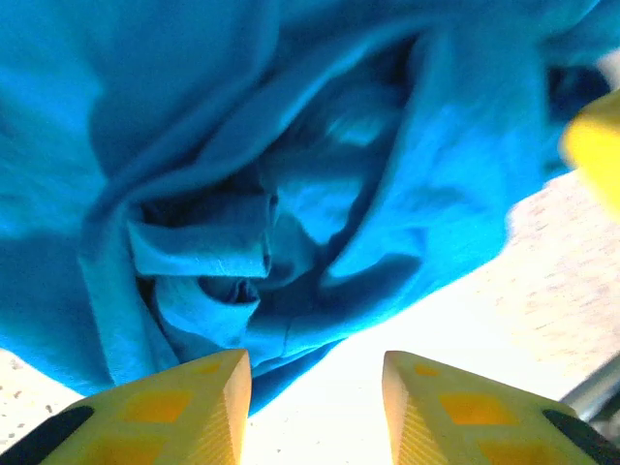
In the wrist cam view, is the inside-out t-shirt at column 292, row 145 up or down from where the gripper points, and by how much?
Up: 3.9 centimeters
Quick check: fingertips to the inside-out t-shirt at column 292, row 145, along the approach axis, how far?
Around 6.6 centimeters
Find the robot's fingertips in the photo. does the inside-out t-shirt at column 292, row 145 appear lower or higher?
Higher
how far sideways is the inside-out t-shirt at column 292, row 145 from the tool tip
Left: 0.9 centimeters
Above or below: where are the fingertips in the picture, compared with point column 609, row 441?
Above
